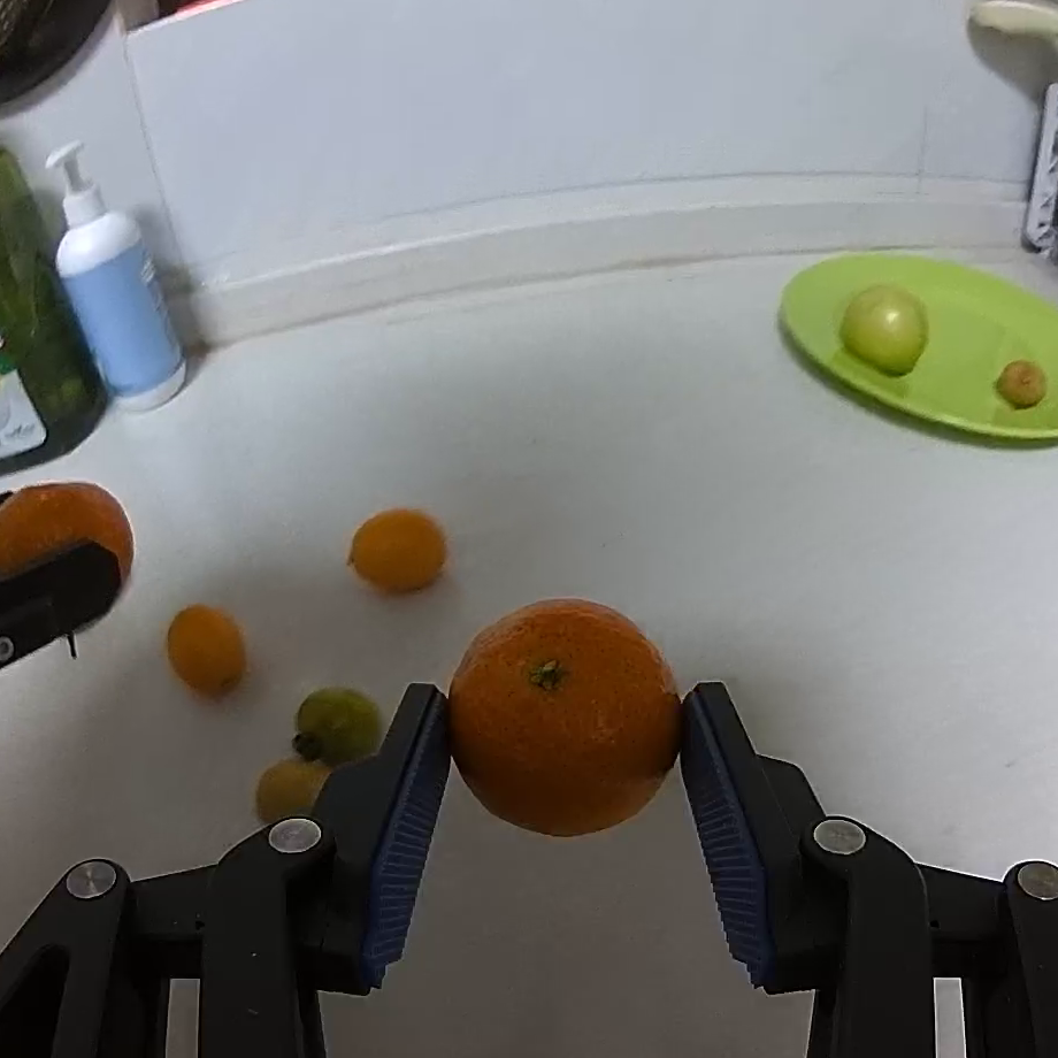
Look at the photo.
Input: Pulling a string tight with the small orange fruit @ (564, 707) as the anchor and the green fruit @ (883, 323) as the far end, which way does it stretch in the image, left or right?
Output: Right.
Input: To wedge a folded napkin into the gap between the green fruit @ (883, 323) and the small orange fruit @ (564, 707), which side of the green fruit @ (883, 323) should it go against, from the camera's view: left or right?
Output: Left.
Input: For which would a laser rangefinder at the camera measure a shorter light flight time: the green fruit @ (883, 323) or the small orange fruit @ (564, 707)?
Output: The small orange fruit.
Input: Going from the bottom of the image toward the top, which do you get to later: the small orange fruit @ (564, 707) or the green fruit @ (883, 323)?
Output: The green fruit.
